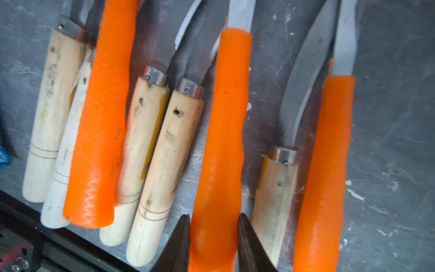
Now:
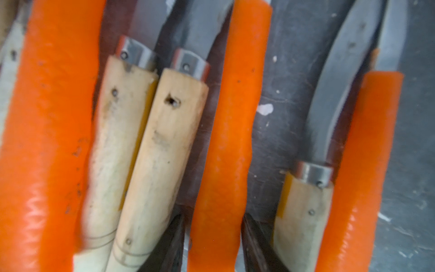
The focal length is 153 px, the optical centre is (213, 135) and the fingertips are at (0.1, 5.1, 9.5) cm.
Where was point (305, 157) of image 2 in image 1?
[278, 143]
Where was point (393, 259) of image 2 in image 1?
[373, 236]
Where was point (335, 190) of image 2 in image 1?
[306, 170]
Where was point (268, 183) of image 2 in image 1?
[252, 164]
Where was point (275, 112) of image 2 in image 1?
[253, 109]
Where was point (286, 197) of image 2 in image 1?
[263, 174]
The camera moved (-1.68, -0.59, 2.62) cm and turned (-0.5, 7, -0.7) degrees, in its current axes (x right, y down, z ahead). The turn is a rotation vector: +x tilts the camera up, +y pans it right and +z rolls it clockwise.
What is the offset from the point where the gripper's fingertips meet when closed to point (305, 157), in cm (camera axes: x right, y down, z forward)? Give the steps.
Same point in image 1: (278, 143)
Lens distortion: small
Corrected for the turn = (278, 143) rotated by (0.5, -7, 0.7) degrees = (257, 142)
Disparity in x = 257 - 305 = -48 px
Pixels from centre = 257 - 213 = 44 px
Depth = (focal length * move right - pixels from centre * move ahead) / disparity = (153 * (-1.68) - 44 * 2.62) / (-48) = (-257.04 - 115.28) / (-48) = -372.32 / (-48) = 7.8 cm
Right of the camera = (x - centre x) * depth / focal length = (305 - 213) * 7.8 / 153 = 4.7 cm
Down from the camera = (y - centre y) * depth / focal length = (157 - 135) * 7.8 / 153 = 1.1 cm
Offset = (right, down, depth) - fingertips = (4.7, 1.1, 7.8) - (0.1, 5.1, 9.5) = (4.6, -4.0, -1.7) cm
Between the fingers? no
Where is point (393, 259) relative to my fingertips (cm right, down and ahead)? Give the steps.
Same point in image 1: (373, 236)
Lens distortion: small
Corrected for the turn = (373, 236) rotated by (0.5, -7, 0.7) degrees = (336, 225)
Disparity in x = 336 - 393 = -57 px
Pixels from centre = 336 - 213 = 123 px
Depth = (focal length * move right - pixels from centre * move ahead) / disparity = (153 * (-1.68) - 123 * 2.62) / (-57) = (-257.04 - 322.26) / (-57) = -579.3 / (-57) = 10.2 cm
Right of the camera ≈ 12.1 cm
Down from the camera ≈ 7.7 cm
Offset = (right, down, depth) - fingertips = (12.1, 7.7, 10.2) - (0.1, 5.1, 9.5) = (12.0, 2.6, 0.7) cm
Between the fingers? no
